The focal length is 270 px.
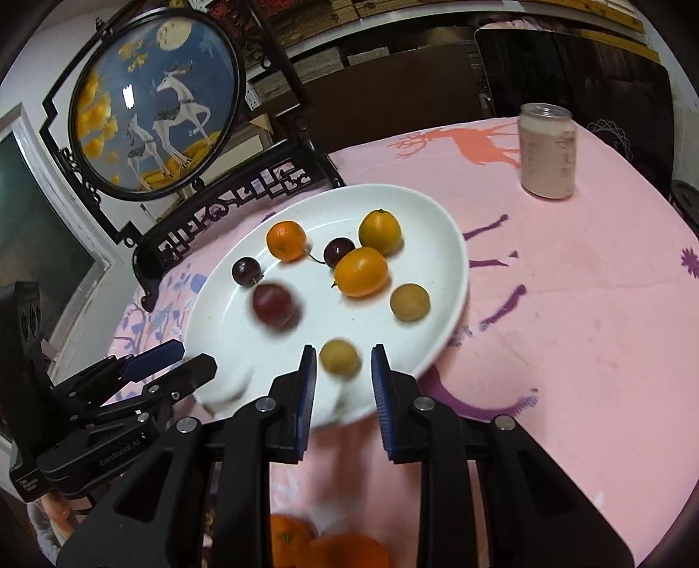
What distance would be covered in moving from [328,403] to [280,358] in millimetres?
61

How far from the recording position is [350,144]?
97.4 centimetres

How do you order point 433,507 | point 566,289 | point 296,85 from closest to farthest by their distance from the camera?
point 433,507 → point 566,289 → point 296,85

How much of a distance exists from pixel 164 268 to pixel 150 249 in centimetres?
4.9

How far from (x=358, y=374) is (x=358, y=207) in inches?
6.95

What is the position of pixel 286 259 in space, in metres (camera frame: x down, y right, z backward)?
(-0.026, -0.060, -0.266)

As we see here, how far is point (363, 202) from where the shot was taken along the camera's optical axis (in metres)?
0.27

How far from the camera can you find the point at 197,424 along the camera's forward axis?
0.07m

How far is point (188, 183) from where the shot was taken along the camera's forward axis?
0.33 metres

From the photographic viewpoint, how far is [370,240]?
8.50 inches

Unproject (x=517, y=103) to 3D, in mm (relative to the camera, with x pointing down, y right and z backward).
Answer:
(-623, 588, -620)

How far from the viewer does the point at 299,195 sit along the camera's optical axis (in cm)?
39.2

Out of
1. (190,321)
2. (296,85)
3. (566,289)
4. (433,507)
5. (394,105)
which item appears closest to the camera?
(433,507)

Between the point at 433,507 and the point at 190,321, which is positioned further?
the point at 190,321

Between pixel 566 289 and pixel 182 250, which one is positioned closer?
pixel 566 289

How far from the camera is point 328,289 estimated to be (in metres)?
0.23

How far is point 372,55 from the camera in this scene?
2.353ft

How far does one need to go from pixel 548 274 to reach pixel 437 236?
9.5 centimetres

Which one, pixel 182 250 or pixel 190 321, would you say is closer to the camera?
pixel 190 321

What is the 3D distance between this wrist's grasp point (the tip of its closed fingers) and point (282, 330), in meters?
0.11

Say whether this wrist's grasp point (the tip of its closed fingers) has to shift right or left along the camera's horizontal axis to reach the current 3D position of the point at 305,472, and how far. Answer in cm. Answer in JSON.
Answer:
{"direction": "left", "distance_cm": 2.7}

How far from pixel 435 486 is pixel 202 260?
0.42 metres

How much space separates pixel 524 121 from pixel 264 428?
29.2cm

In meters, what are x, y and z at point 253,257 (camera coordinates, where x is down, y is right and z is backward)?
(-0.032, -0.106, -0.295)

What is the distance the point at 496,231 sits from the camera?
0.21m

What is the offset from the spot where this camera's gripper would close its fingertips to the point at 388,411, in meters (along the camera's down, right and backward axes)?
(0.003, 0.012, 0.051)

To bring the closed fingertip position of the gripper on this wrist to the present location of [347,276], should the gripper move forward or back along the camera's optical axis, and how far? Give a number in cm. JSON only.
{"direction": "forward", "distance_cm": 6.5}
